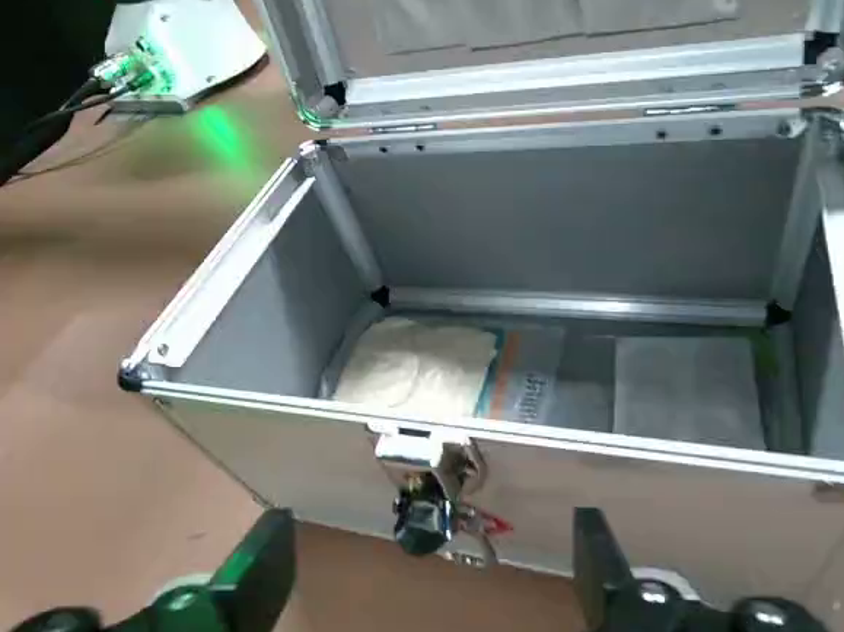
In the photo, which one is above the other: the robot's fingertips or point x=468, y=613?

the robot's fingertips

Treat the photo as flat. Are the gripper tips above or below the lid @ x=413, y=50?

below

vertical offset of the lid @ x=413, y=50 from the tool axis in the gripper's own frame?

17 cm up

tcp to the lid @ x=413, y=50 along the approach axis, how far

~14 cm

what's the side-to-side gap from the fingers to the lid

2 cm left

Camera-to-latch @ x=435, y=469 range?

~16 cm

